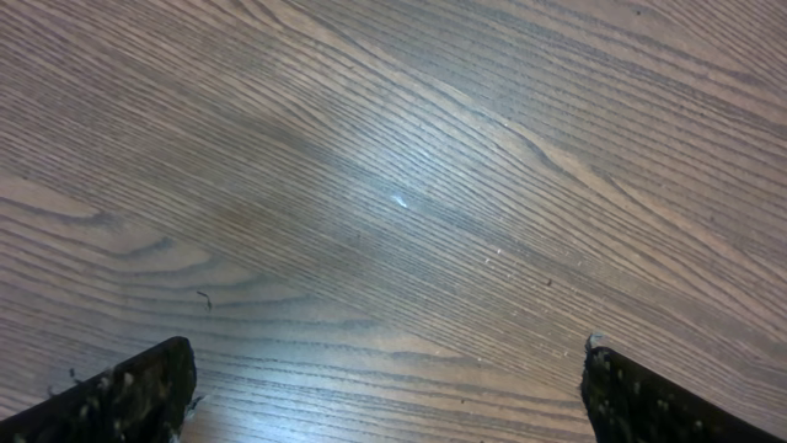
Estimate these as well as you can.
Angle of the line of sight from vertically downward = 11°
